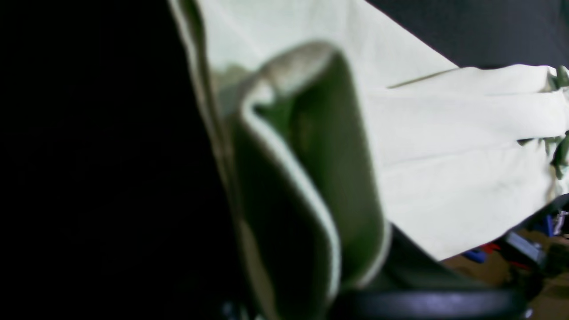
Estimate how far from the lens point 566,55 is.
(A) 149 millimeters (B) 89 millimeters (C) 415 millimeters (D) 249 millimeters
D
